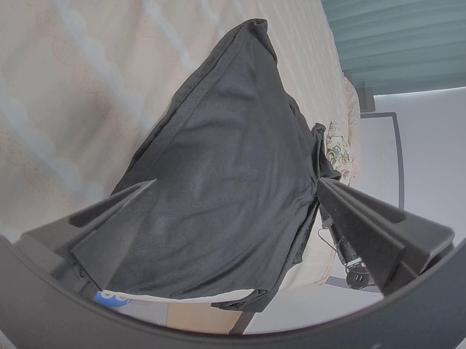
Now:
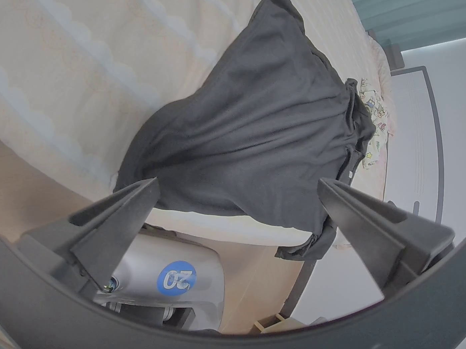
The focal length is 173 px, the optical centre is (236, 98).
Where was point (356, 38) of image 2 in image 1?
[331, 79]
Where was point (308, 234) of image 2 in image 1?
[251, 290]
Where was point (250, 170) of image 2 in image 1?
[170, 242]
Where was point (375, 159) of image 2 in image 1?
hidden
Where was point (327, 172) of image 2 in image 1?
[277, 230]
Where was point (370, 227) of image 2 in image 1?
on the gripper
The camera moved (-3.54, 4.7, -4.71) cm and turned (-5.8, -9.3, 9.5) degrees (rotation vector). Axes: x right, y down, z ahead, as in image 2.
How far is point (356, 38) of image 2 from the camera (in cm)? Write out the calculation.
Match in image 1: (331, 79)
Lens distortion: too large to triangulate
Depth by eye ~ 78.6 cm
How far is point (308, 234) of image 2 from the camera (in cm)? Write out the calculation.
Match in image 1: (251, 290)
Lens distortion: too large to triangulate
Depth by eye ~ 28.6 cm
